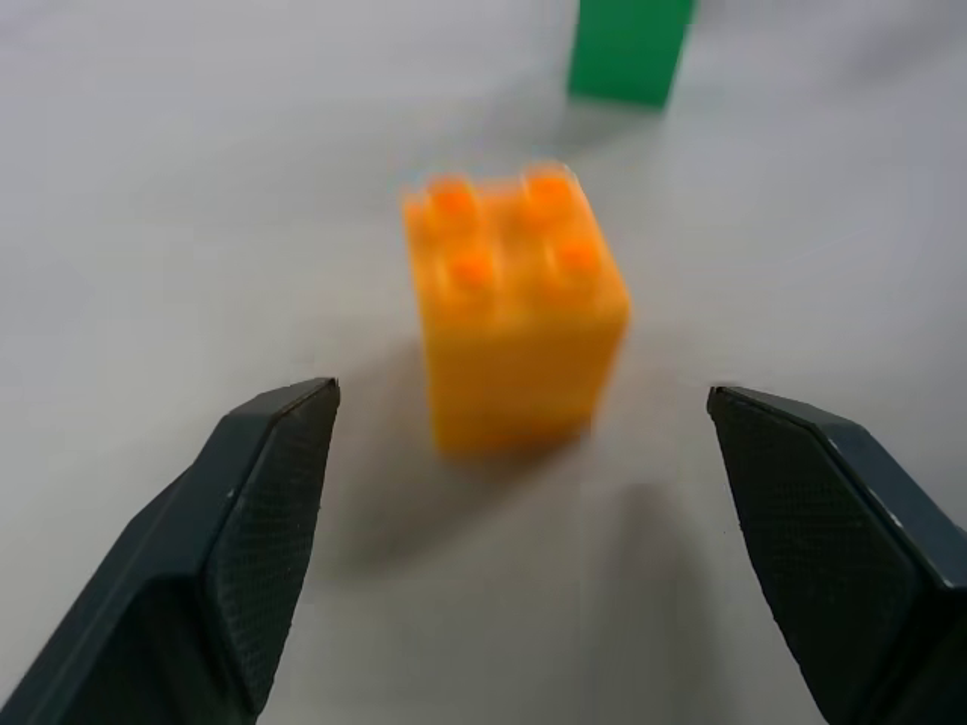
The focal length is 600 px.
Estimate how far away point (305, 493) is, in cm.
8.3
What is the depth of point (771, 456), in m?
0.082
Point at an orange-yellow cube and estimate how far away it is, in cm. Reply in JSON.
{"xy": [514, 307], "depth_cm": 9.0}
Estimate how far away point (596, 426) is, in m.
0.113
